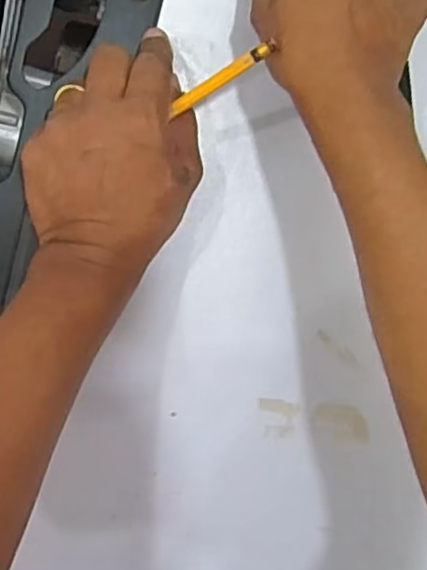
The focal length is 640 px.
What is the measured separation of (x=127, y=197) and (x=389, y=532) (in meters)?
0.30

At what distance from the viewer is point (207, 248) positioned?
421 millimetres

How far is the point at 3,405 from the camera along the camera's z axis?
0.30m

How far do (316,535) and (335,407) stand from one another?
0.298 feet

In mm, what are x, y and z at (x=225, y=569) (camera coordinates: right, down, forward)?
(7, 193, 451)

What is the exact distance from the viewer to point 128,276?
356 millimetres

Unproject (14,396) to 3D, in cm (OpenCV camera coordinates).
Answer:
(-9.6, 5.3, 30.7)

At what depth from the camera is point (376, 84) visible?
322 mm

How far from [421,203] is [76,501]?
0.29 m

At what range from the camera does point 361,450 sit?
455mm

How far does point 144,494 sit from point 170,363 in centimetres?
9.0

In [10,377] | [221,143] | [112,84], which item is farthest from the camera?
[221,143]

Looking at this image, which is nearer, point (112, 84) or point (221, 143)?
point (112, 84)

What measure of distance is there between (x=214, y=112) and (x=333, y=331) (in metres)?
0.17

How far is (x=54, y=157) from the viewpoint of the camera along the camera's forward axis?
34.6cm

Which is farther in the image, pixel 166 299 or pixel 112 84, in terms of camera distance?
pixel 166 299

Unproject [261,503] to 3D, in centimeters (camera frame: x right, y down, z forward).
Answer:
(3.2, 14.8, 45.0)

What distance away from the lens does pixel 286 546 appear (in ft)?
1.50

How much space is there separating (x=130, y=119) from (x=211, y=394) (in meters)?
0.20

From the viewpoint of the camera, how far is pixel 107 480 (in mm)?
428

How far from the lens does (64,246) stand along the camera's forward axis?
1.163 ft

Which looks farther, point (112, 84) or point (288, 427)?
point (288, 427)

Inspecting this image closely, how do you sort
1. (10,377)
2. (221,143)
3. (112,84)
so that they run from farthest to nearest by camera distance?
(221,143) > (112,84) > (10,377)
